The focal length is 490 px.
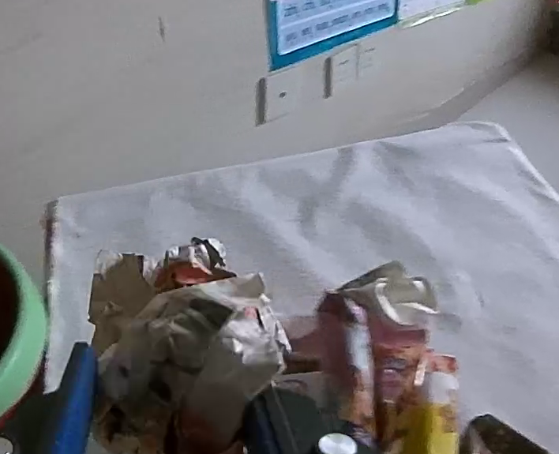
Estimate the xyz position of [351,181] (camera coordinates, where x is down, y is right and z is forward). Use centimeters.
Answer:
(-4.5, 7.3, 48.0)

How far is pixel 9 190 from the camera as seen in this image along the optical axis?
542 mm

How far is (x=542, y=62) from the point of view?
1828 mm

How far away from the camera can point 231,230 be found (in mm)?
427

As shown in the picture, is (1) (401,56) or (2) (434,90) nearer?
(1) (401,56)

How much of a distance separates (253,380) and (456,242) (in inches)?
14.49

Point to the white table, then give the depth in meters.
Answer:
[446, 228], 0.438 meters

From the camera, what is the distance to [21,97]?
49.5cm

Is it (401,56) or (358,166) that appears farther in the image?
(401,56)

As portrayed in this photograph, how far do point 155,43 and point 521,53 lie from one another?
163.8 cm

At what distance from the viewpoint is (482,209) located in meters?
0.460

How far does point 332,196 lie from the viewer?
0.463m

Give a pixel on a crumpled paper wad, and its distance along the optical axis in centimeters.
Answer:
(185, 347), 10.6 centimeters

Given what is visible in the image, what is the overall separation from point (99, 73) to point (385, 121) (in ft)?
2.439

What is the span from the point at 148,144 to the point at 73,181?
123 mm

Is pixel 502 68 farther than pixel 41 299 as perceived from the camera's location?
Yes

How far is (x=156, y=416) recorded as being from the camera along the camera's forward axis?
0.345 feet

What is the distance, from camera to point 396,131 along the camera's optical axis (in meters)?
1.191

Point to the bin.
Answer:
(12, 315)

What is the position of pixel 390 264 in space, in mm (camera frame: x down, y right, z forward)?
(23, 70, 301)
